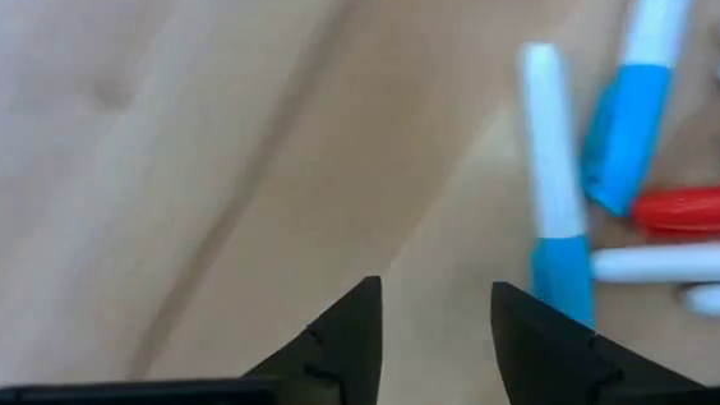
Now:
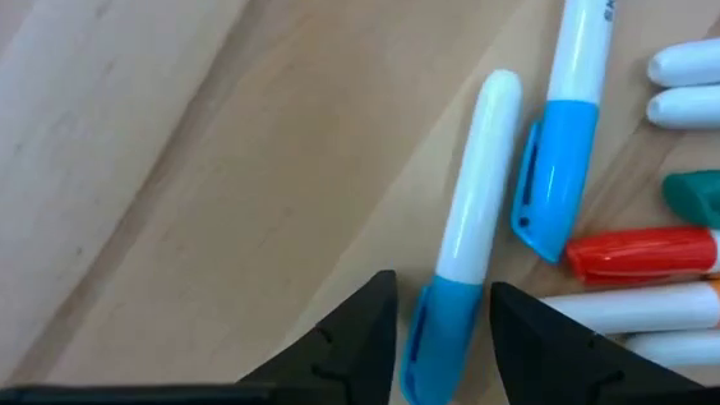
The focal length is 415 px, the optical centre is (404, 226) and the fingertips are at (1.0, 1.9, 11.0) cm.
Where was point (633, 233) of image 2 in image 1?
[699, 190]
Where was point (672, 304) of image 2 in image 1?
out of view
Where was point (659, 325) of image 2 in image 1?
out of view
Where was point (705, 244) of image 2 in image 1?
out of view
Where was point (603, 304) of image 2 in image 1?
[666, 256]
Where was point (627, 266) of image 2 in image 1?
[692, 220]
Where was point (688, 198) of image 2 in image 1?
out of view
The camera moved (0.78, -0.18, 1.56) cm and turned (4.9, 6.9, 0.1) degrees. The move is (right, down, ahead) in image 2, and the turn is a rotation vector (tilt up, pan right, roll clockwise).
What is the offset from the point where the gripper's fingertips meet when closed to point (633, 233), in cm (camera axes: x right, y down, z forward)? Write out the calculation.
Same point in image 1: (699, 190)
Lens distortion: small
Corrected for the turn = (699, 190) rotated by (-4.9, -6.9, -0.1) degrees = (628, 226)
Disparity in y = 226 − 233 = -7 px, too small to triangulate
Depth ≈ 10.2 cm
Right of the camera = (x − centre x) × depth / focal length = (633 − 404) × 10.2 / 415 = 5.6 cm
Down from the camera = (y − centre y) × depth / focal length = (233 − 226) × 10.2 / 415 = 0.2 cm
From the fingertips = (right, down, depth) − fingertips = (5.6, 0.2, 10.2) − (1.0, 1.9, 11.0) = (4.6, -1.7, -0.8) cm
Would closing now pinch that exact spot? no
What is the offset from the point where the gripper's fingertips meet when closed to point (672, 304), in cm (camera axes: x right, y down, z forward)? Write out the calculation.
Same point in image 1: out of view, so can't triangulate
Depth ≈ 10.4 cm
Right of the camera = (x − centre x) × depth / focal length = (672 − 404) × 10.4 / 415 = 6.7 cm
Down from the camera = (y − centre y) × depth / focal length = (304 − 226) × 10.4 / 415 = 2.0 cm
From the fingertips = (right, down, depth) − fingertips = (6.7, 2.0, 10.4) − (1.0, 1.9, 11.0) = (5.7, 0.1, -0.6) cm
Would closing now pinch that exact spot? no
